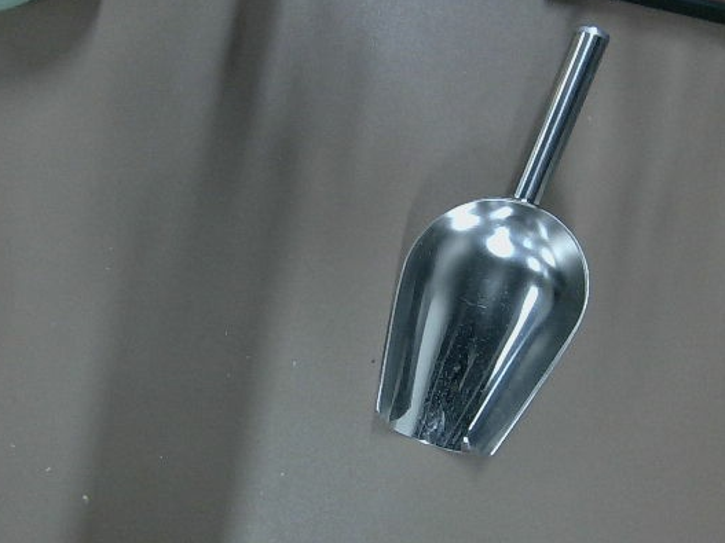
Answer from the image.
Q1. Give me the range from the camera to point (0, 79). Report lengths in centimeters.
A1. 36.5

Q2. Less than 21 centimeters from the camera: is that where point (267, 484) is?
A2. nope

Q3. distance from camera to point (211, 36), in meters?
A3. 0.369

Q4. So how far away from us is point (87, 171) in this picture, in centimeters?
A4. 36.7

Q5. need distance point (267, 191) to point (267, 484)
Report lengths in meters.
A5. 0.170

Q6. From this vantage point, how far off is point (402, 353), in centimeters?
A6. 35.5

